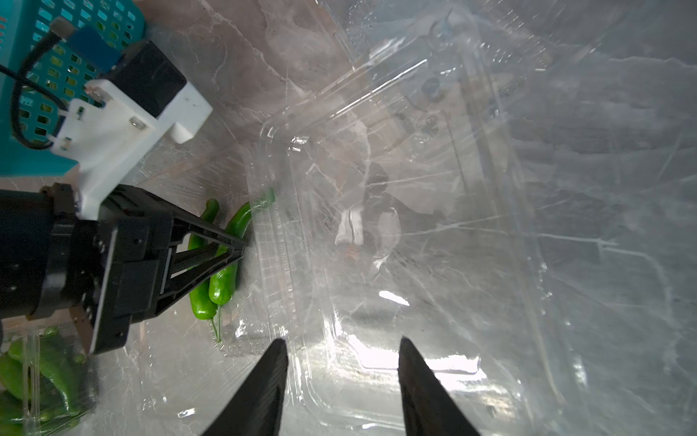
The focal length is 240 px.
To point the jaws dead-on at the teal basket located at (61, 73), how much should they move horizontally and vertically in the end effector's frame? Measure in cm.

27.1 to the left; 9.5 up

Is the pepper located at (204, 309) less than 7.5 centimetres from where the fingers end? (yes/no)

No.

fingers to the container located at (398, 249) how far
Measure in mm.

105

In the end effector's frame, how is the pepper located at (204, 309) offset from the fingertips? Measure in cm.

12.1 to the left; 7.9 down; 9.3 forward

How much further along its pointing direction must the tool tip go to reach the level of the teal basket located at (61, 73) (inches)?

7.9

